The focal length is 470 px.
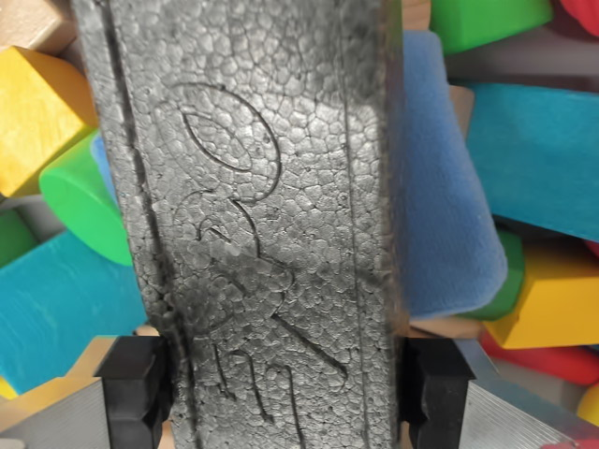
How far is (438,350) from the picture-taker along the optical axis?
0.387ft

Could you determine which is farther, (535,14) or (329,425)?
(535,14)

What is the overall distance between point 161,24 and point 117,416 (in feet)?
0.270

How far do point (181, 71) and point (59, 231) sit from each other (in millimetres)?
141

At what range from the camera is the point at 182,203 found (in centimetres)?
10.3

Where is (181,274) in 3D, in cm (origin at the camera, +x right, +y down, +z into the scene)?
(-2.9, 1.1, 11.0)

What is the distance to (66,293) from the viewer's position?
0.168 meters

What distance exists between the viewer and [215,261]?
10.7 cm

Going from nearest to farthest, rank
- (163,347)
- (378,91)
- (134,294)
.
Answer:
(378,91) < (163,347) < (134,294)

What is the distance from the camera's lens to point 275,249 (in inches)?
4.07

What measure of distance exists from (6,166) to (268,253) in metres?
0.115

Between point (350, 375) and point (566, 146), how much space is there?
0.101 meters

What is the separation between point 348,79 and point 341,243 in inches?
1.31

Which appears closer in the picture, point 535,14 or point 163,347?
point 163,347

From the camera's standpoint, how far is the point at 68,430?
0.094 meters

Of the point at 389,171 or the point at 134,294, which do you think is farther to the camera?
the point at 134,294

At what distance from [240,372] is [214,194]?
46mm

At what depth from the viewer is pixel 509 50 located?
0.176m

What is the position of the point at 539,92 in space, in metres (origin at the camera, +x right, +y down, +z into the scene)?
(0.074, -0.043, 0.152)

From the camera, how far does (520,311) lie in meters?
0.171

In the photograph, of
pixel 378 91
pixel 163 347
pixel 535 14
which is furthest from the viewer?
pixel 535 14

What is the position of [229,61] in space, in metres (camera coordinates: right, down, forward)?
(-0.014, -0.031, 0.090)

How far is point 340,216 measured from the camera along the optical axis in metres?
0.098
